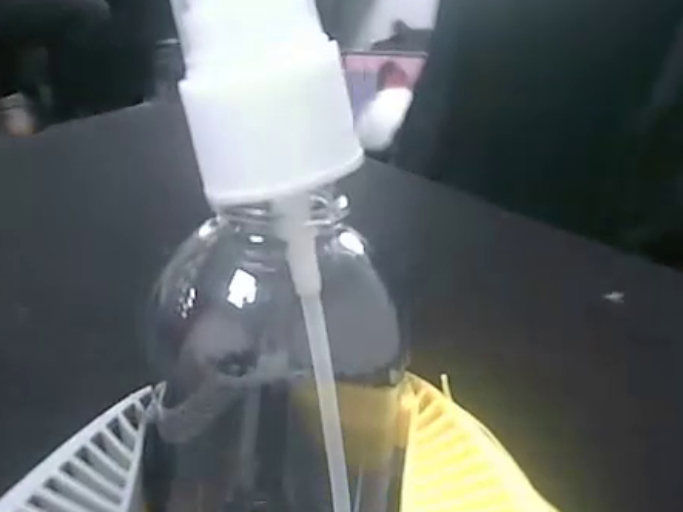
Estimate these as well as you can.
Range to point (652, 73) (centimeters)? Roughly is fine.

50 cm.

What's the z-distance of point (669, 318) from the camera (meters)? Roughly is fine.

0.37 m.

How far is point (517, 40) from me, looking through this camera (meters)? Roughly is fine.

0.53 m.

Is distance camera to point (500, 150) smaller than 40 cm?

No.

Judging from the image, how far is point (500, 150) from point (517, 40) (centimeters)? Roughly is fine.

9 cm.

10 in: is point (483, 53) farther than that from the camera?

Yes.

